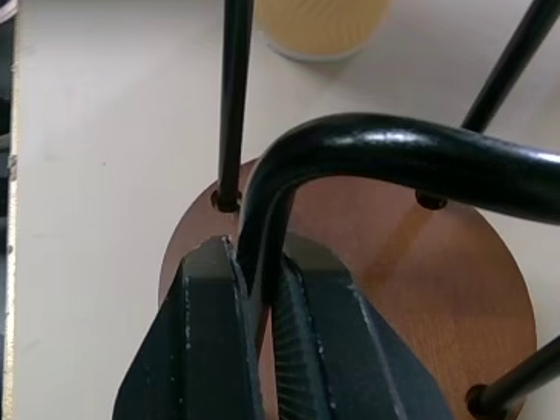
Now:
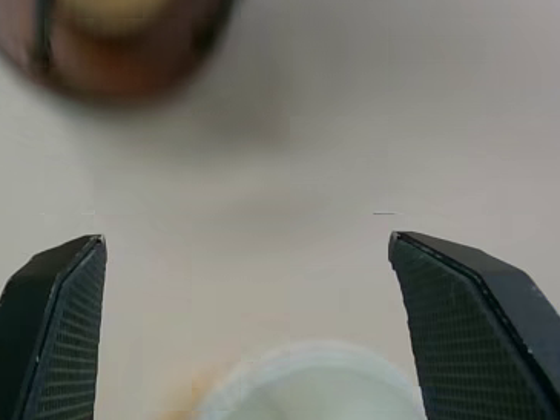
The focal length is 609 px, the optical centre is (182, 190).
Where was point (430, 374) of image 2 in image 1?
on the gripper
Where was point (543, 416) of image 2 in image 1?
on the gripper
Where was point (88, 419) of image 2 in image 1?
on the gripper
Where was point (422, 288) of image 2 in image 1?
on the gripper
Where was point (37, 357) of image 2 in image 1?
on the gripper
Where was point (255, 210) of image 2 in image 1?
out of view
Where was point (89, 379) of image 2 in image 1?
on the gripper
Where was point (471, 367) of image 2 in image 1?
on the gripper
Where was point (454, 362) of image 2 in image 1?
on the gripper
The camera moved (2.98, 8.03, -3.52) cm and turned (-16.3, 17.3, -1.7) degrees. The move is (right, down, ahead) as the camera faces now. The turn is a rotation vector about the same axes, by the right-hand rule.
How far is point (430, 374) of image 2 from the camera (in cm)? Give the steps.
Same point in image 1: it moves with the camera, so can't triangulate
Estimated depth ≈ 8.9 cm
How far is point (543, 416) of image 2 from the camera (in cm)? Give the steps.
Same point in image 1: it moves with the camera, so can't triangulate
Estimated depth ≈ 6.1 cm
